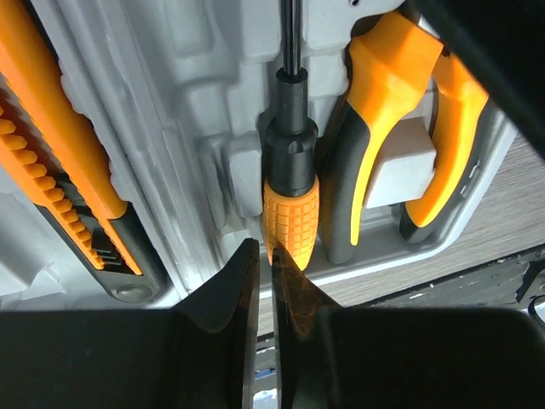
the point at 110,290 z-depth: 15.3 centimeters
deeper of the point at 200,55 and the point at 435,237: The point at 435,237
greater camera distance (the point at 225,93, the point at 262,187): The point at 262,187
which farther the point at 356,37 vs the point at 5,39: The point at 356,37
